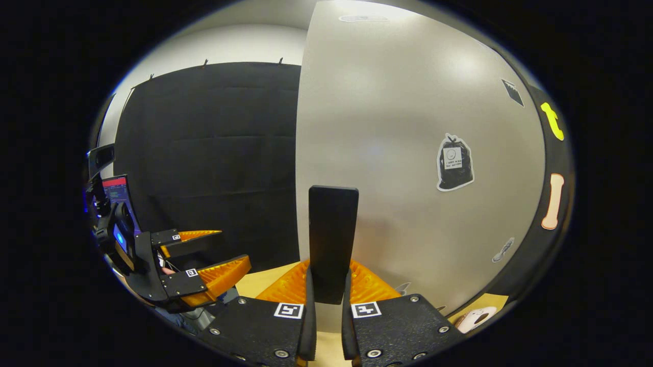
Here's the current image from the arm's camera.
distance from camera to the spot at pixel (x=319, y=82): 14.1 centimetres
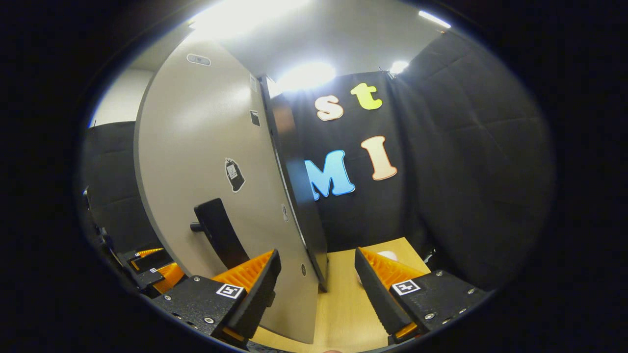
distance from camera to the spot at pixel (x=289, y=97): 106.1 centimetres
